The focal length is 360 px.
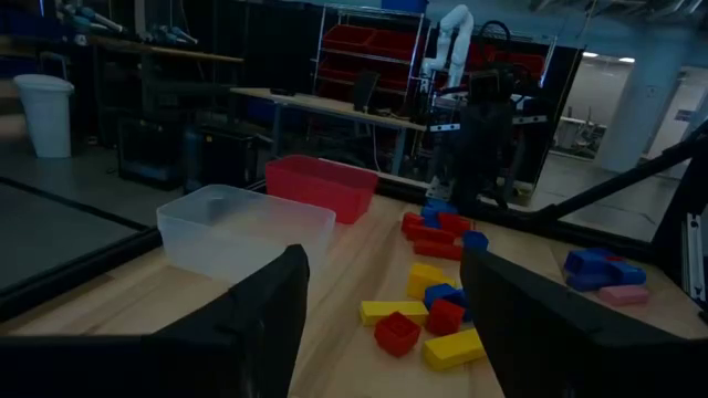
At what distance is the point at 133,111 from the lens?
9.295 feet

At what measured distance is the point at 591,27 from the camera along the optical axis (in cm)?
360.4

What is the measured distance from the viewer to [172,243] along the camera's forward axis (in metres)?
0.400

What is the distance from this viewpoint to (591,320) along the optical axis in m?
0.063

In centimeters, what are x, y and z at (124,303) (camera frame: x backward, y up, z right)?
(-34.5, -9.9, -22.6)

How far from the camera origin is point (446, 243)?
58.4 centimetres

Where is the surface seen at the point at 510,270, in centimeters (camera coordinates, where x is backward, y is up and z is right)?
(-8.6, -1.7, 3.7)

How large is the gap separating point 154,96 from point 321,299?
3.125 m

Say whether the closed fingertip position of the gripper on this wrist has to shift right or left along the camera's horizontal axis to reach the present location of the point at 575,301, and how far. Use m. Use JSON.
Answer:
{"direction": "right", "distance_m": 0.033}

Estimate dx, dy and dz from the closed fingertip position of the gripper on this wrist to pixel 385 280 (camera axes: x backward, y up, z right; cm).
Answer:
(-35.0, -8.1, 2.7)

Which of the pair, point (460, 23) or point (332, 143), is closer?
point (460, 23)

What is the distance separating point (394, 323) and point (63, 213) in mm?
2535

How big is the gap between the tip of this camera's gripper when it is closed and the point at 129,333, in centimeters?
30.7

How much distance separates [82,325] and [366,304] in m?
0.263

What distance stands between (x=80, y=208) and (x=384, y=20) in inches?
107.82

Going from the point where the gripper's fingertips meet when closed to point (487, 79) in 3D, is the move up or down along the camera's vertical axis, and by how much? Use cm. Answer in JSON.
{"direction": "up", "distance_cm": 21.1}

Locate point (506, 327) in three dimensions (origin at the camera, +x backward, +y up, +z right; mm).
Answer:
(-82, -29, 34)

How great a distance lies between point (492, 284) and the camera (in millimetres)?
87

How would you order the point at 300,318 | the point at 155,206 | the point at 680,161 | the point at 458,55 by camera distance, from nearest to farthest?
the point at 300,318, the point at 680,161, the point at 155,206, the point at 458,55

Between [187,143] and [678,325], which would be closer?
[678,325]

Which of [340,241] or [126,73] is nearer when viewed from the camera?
[340,241]

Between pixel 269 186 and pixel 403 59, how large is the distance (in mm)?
2774

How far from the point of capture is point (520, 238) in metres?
0.659

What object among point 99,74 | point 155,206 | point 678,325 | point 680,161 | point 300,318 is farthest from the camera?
point 99,74

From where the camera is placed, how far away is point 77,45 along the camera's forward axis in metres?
3.005

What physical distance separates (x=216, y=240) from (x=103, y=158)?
344.6 cm

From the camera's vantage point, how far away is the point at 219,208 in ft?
1.676
